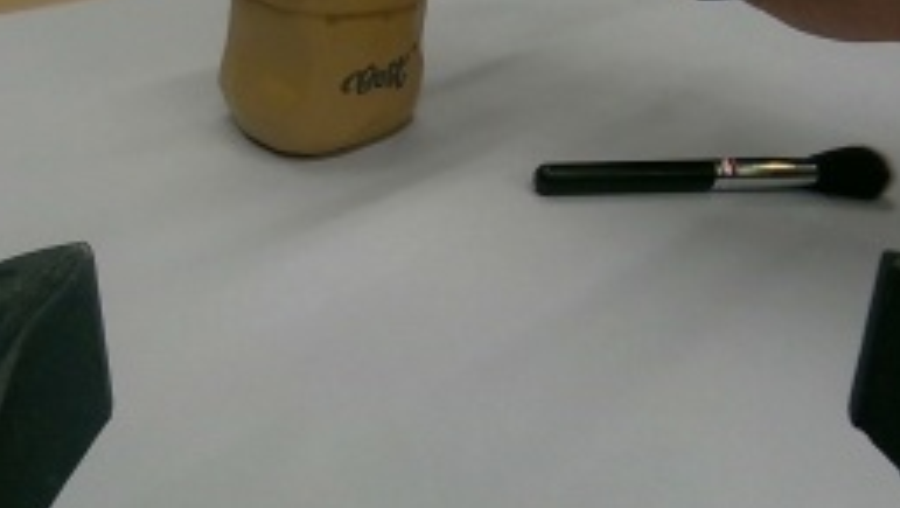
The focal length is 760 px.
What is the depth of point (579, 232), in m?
0.28
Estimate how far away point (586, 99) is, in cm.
37.0
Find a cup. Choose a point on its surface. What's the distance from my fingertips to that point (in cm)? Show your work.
Where the fingertips would meet: at (468, 286), depth ≈ 11.4 cm
Cup: at (323, 54), depth ≈ 27.8 cm
Forward = object depth − fingertip depth = 27.8 − 11.4 = 16.4 cm
Right of the fingertips ≈ -3.9 cm
Down from the fingertips ≈ -7.4 cm
Distance = √(forward² + right² + down²) = √(16.4² + (-3.9)² + (-7.4)²) = 18.4 cm
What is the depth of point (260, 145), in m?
0.31
